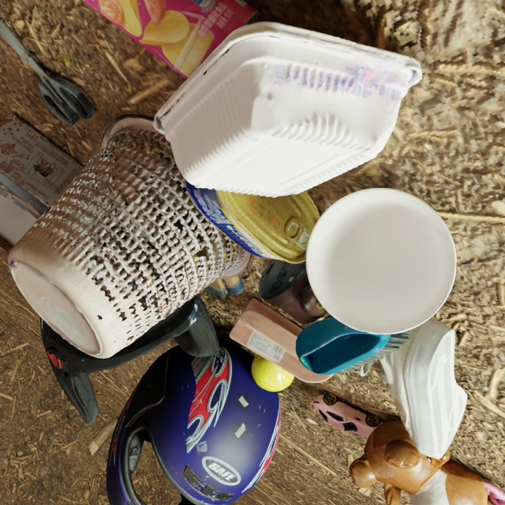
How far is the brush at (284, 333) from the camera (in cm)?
85.8
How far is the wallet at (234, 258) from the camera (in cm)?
83.3
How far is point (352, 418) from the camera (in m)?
0.97
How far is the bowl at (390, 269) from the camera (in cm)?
54.5
